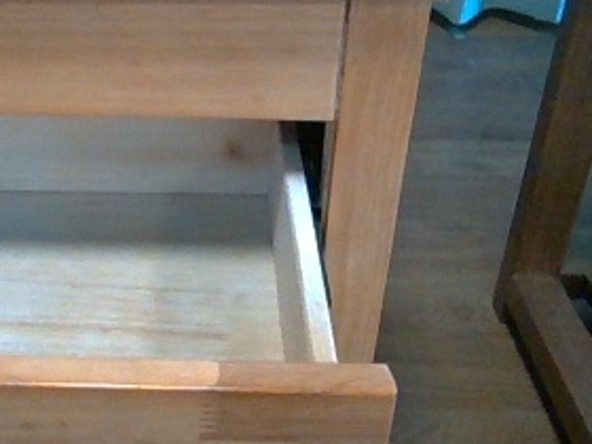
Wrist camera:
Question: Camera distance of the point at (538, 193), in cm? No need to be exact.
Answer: Roughly 86cm from the viewpoint.

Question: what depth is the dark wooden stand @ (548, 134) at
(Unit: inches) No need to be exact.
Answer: 32in from the camera.

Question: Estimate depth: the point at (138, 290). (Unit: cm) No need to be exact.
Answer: Depth: 47cm.

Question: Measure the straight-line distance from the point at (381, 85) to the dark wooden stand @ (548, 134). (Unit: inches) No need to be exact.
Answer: approx 18in

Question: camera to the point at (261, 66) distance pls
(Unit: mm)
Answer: Looks like 392mm.

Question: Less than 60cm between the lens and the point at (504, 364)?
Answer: No.

